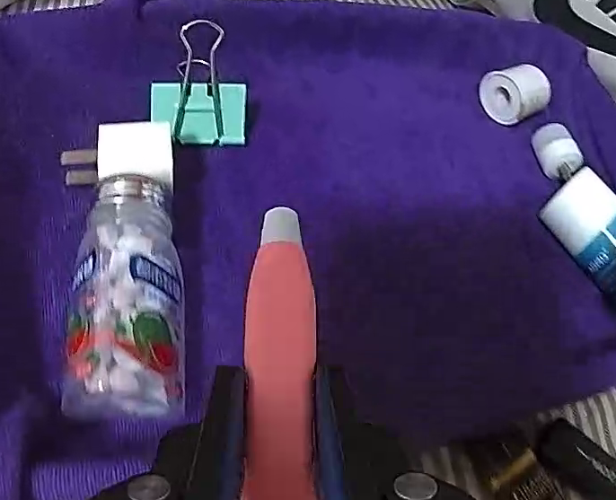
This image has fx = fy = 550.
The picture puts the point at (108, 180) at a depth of 18.4 centimeters.
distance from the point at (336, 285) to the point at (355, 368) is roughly 3.5 centimeters
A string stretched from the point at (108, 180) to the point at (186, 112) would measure 5.9 centimeters.
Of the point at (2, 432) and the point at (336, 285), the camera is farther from the point at (336, 285).
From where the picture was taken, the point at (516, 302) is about 23.0 centimeters away.
